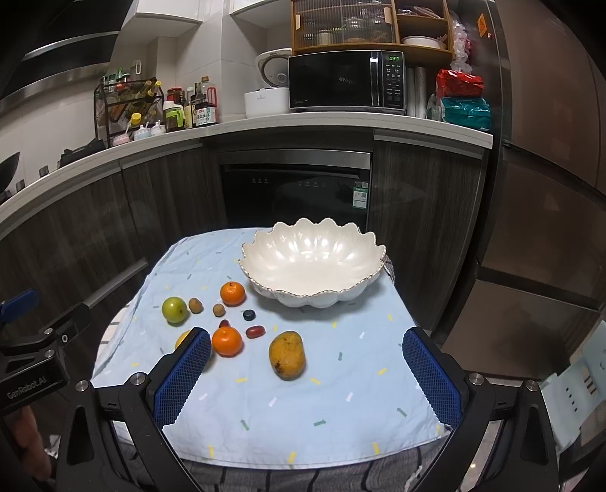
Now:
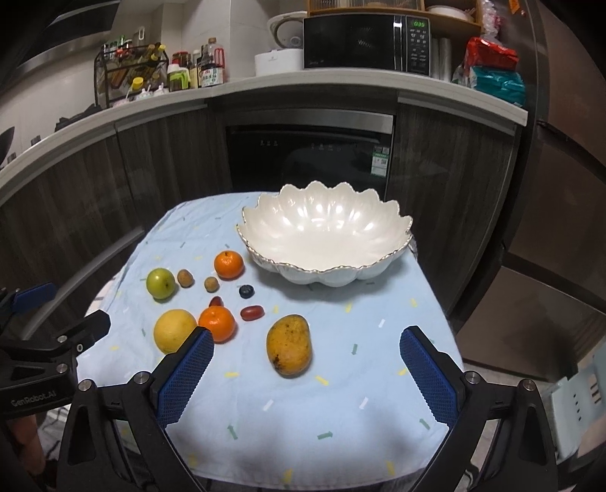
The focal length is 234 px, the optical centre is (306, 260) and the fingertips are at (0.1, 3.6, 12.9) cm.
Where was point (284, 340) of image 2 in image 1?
[283, 349]
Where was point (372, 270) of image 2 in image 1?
[351, 292]
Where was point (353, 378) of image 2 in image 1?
[341, 378]
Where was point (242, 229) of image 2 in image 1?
[243, 263]
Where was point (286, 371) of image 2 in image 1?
[286, 374]
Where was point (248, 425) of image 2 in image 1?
[257, 418]
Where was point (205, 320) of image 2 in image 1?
[217, 338]
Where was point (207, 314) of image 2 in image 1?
[219, 333]
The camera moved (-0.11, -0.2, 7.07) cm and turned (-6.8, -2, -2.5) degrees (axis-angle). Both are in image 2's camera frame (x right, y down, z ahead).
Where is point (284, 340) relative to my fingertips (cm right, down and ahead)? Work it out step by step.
In image 1: (283, 349)
Lens distortion: too large to triangulate
Depth ≈ 23.1 cm
Right of the camera ≈ -2.2 cm
Down from the camera ≈ 8.2 cm
Offset = (right, down, depth) - fingertips = (-2.2, 8.2, 23.1) - (0.1, 3.6, 12.9) = (-2.3, 4.6, 10.2) cm
Is that point where the fingertips would close? no
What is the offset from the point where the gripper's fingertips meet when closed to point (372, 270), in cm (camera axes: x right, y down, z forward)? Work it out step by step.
In image 1: (351, 292)
Lens distortion: small
Without the rotation = (351, 292) rotated by (6.8, 2, 2.5) degrees = (358, 266)
Disparity in x = 358 - 372 = -14 px
Pixels from centre = 358 - 306 = 52 px
Depth = (focal length × move right - pixels from centre × move ahead) / disparity = (234 × (-0.11) - 52 × 7.07) / (-14) = (-25.74 - 367.64) / (-14) = -393.38 / (-14) = 28.1 cm
Right of the camera ≈ 8.1 cm
Down from the camera ≈ 1.2 cm
Offset = (right, down, depth) - fingertips = (8.1, 1.2, 28.1) - (0.1, 3.6, 12.9) = (8.0, -2.4, 15.2) cm
Is that point where the fingertips would close? no
